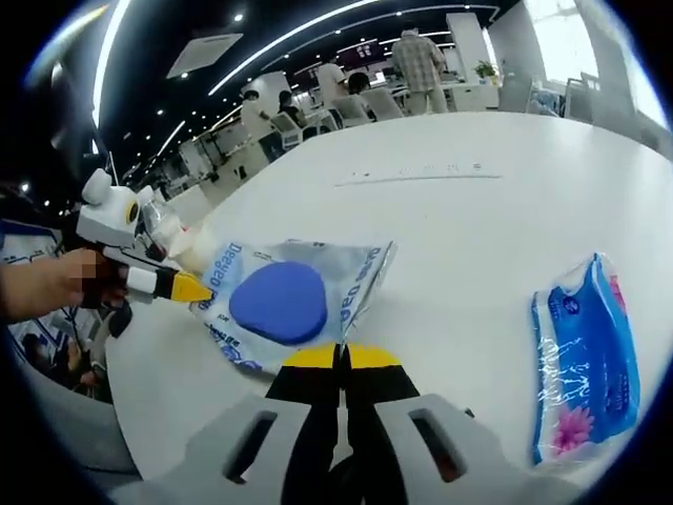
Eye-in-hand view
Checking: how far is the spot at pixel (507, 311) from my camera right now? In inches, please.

5.0 in

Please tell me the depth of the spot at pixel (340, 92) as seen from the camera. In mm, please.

2211 mm

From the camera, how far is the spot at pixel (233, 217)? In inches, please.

19.0 in

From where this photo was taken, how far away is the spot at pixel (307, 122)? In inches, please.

99.1 in

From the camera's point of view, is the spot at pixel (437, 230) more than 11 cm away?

yes

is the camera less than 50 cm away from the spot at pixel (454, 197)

yes

